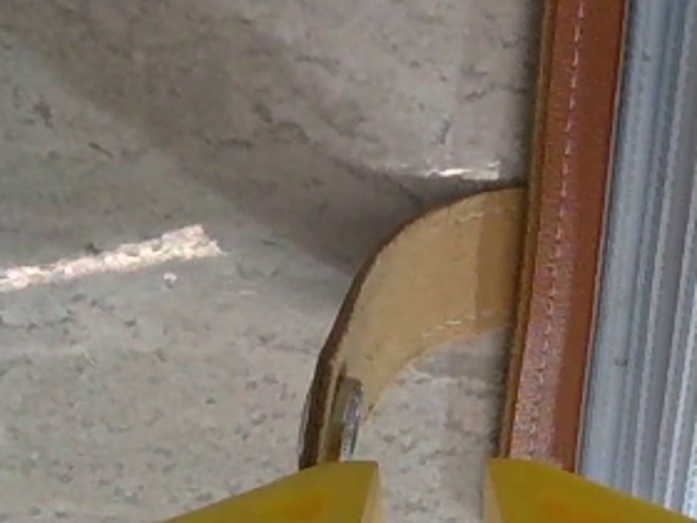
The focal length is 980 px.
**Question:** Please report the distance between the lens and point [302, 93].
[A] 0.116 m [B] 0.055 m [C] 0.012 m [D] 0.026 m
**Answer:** [A] 0.116 m

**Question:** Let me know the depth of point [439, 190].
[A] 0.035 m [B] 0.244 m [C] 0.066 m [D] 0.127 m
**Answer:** [D] 0.127 m

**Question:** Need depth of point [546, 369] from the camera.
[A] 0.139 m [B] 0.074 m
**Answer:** [A] 0.139 m

